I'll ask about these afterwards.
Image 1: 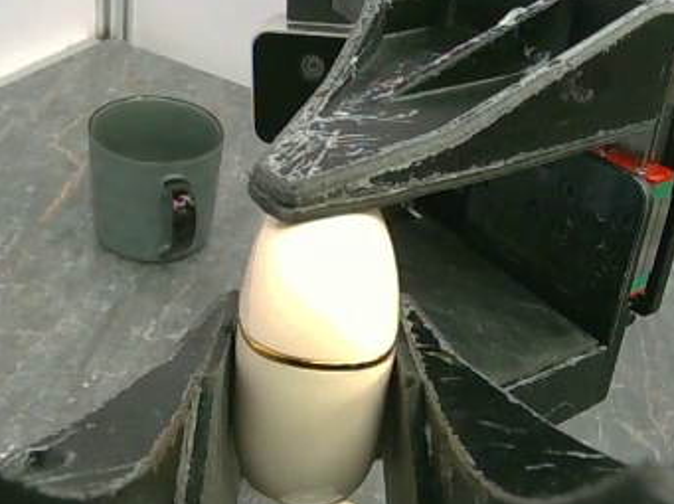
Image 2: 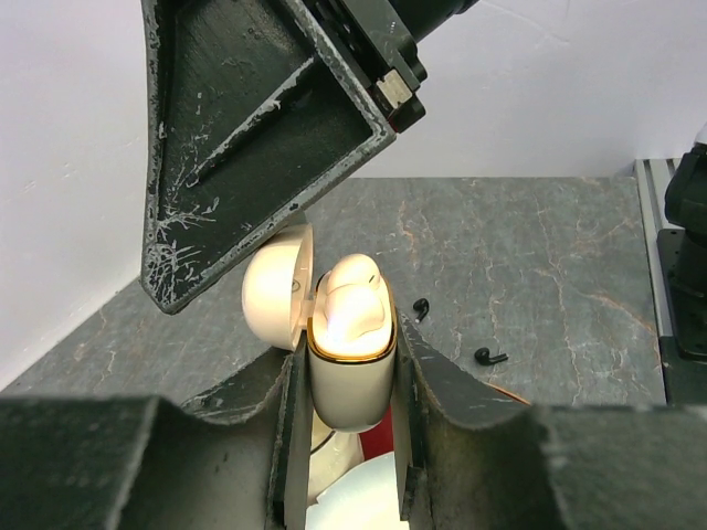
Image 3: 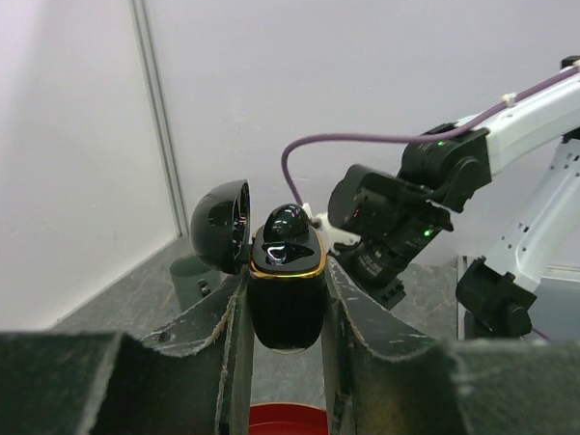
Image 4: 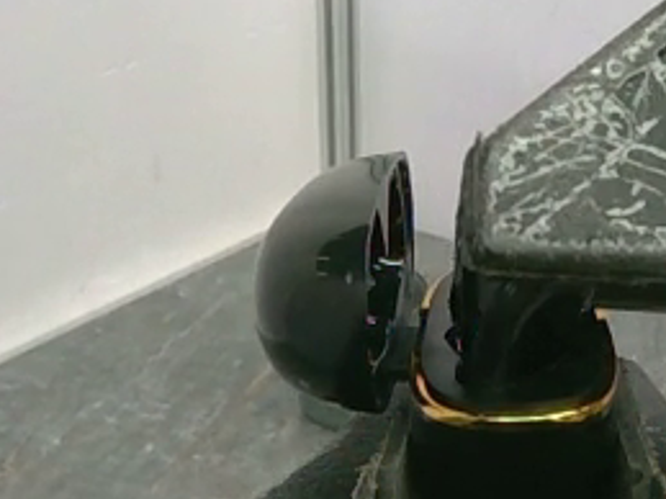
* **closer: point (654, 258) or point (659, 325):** point (654, 258)
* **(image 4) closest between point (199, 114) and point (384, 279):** point (384, 279)
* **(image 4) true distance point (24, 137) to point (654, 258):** 73 cm
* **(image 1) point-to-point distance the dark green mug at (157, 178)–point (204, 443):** 42 cm
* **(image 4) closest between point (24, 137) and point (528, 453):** point (528, 453)
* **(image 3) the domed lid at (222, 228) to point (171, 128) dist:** 94 cm
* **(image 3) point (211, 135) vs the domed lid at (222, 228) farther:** point (211, 135)
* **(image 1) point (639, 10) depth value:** 13 cm
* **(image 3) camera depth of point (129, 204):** 91 cm
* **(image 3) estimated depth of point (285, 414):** 48 cm
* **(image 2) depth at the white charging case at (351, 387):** 10 cm
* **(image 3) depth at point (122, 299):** 77 cm
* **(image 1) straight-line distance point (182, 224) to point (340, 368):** 39 cm
